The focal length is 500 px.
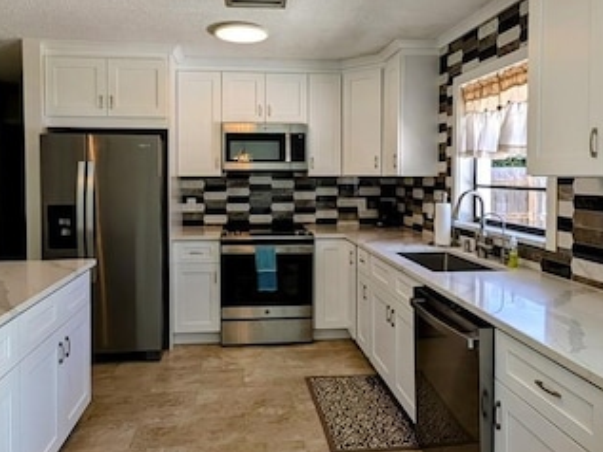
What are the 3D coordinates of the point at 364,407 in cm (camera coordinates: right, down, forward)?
(35, 103, 298)

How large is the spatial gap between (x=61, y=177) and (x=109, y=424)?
1.71 m

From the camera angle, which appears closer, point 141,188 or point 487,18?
point 487,18

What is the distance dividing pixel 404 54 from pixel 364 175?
3.52 ft

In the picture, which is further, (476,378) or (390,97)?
(390,97)

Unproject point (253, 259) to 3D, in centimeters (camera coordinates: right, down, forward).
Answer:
(-38, 24, 388)

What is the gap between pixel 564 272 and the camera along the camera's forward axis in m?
2.33

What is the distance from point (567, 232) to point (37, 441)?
2.45 metres

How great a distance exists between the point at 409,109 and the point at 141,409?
106 inches

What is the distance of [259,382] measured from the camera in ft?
10.8

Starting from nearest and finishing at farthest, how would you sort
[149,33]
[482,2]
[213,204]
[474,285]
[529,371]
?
[529,371] → [474,285] → [482,2] → [149,33] → [213,204]

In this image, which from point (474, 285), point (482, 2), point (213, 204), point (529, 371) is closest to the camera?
point (529, 371)

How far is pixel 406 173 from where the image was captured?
146 inches

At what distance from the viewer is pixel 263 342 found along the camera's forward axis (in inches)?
157

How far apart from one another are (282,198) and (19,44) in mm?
2457

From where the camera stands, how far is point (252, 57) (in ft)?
13.2

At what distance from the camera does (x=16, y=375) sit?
188cm

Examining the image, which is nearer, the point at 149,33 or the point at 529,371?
the point at 529,371

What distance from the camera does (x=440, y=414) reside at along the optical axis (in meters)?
2.15

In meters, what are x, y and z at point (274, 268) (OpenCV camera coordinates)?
(-0.21, 0.32, 3.88)

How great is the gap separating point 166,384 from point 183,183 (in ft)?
6.05

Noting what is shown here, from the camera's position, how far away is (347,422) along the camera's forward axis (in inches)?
110

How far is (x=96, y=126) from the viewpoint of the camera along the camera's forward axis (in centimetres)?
366
